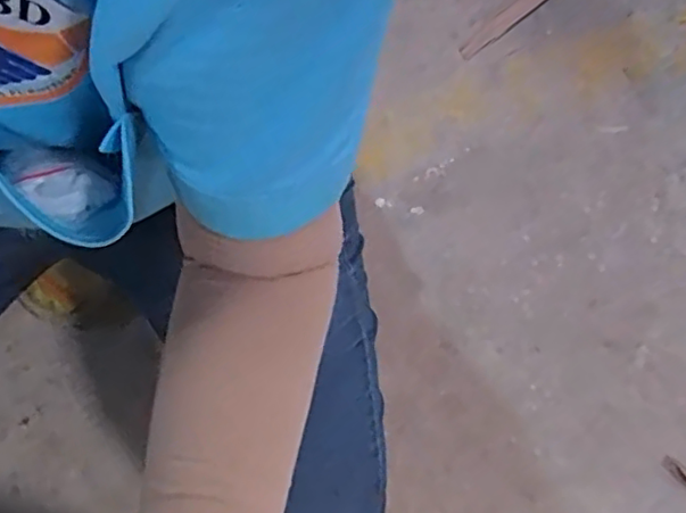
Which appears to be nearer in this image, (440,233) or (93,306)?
(93,306)

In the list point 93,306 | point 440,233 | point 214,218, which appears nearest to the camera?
point 214,218

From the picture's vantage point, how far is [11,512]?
29.37 inches

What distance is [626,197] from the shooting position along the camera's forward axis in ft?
2.86

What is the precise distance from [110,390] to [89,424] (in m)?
0.05

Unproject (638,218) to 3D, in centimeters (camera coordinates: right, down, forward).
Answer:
(37.1, -4.7, 87.3)

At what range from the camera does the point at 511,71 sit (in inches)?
34.35

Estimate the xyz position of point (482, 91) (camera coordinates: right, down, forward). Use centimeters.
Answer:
(17.5, -20.8, 86.5)

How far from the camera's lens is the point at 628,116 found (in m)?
0.88

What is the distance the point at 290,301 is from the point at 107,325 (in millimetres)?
513

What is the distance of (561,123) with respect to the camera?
0.87 m

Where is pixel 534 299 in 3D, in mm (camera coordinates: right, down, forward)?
(231, 53, 838)

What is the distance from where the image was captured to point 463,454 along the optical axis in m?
0.80

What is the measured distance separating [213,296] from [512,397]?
0.58 meters

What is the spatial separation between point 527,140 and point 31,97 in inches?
29.03

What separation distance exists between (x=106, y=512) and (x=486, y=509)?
430 mm

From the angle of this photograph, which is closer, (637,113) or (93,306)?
(93,306)

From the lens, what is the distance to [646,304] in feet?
2.79

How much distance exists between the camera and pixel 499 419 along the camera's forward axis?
0.80m

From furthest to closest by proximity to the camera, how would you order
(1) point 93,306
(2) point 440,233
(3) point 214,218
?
(2) point 440,233 > (1) point 93,306 > (3) point 214,218

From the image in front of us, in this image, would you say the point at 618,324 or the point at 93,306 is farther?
the point at 618,324

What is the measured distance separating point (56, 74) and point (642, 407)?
0.77 meters

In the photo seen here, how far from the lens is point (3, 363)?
75.8cm
